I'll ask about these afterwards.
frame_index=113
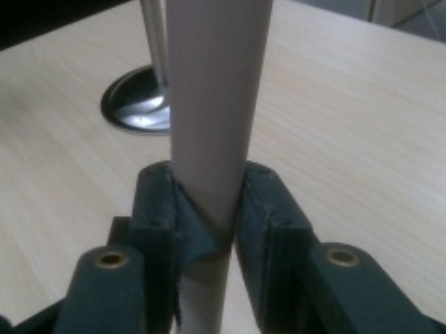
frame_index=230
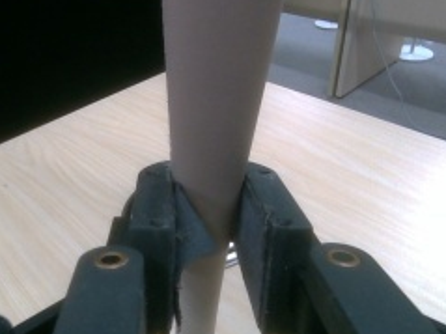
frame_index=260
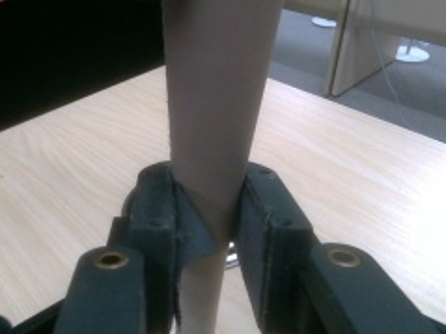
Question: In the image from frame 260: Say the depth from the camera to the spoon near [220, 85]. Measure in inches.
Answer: 2.6 in.

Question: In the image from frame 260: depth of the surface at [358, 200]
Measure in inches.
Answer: 16.4 in.

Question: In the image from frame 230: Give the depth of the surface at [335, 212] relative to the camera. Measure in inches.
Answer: 16.0 in.

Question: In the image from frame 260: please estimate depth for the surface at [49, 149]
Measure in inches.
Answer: 18.3 in.

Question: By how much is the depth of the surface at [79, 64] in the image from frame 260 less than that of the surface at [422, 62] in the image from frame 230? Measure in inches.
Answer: 46.0 in.

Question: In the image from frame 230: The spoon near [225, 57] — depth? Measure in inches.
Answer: 2.4 in.

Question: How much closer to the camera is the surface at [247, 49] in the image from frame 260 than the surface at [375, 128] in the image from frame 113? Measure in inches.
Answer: 12.9 in.

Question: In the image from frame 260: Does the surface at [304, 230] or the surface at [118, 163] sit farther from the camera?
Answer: The surface at [118, 163].

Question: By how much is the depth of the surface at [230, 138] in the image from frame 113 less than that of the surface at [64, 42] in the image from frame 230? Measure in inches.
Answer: 36.9 in.

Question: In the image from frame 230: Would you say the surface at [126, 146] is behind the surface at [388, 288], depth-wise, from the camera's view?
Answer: Yes.

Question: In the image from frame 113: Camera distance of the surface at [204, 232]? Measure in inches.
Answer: 3.6 in.

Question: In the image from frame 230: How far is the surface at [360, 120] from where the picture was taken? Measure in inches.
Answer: 21.3 in.

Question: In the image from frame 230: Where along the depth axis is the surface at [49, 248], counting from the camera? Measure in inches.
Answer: 14.2 in.

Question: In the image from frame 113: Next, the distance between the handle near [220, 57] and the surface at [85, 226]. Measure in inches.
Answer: 10.9 in.

